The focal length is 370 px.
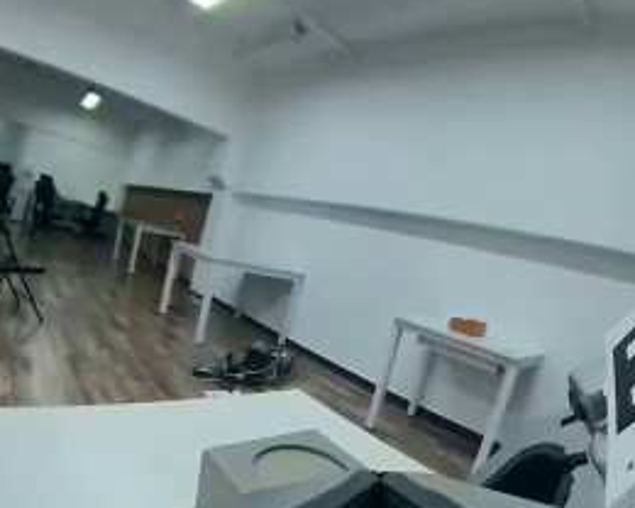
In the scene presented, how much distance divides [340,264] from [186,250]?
139.1 centimetres

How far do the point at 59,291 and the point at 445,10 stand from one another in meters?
4.168

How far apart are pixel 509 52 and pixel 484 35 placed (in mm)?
297

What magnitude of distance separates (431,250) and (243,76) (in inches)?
134.34

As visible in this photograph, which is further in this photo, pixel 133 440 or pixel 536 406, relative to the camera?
pixel 536 406

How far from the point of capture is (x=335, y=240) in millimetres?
3300

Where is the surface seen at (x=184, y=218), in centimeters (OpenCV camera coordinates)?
(-201.6, -55.0, 558.3)

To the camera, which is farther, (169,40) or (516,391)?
(169,40)

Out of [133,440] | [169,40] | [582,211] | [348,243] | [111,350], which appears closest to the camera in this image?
[133,440]

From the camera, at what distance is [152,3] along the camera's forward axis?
11.901ft

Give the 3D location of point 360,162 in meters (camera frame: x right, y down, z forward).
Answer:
(0.358, -0.798, 3.168)

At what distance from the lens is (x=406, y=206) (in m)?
2.750

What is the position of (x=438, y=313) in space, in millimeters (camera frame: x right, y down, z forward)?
(850, 419, 2487)

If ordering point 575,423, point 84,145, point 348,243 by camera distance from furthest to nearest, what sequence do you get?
point 84,145 → point 348,243 → point 575,423

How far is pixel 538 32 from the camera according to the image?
221.1 cm

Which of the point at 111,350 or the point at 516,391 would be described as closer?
the point at 516,391

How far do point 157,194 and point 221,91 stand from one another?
278.1 centimetres

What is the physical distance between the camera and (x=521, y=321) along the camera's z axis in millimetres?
2062

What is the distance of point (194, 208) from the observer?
17.770 feet

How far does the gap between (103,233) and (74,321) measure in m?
4.489

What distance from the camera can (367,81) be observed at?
129.52 inches

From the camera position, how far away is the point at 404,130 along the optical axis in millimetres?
2897

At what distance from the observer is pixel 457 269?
8.002 ft
